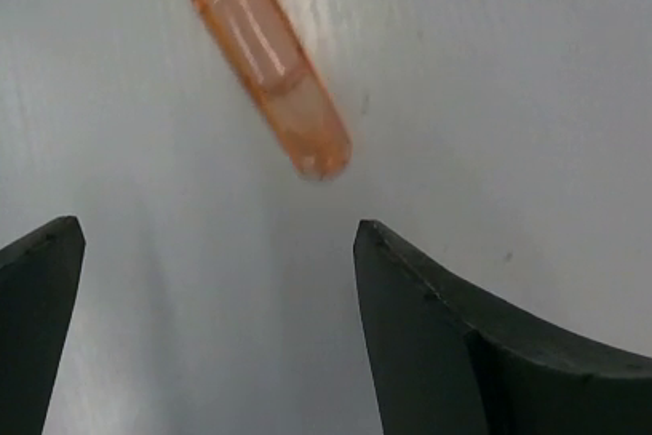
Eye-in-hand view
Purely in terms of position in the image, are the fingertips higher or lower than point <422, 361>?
higher

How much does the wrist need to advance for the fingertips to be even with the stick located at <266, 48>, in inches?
3.4in

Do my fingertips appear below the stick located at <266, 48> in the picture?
yes

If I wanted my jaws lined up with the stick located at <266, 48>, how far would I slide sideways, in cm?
1.5cm right

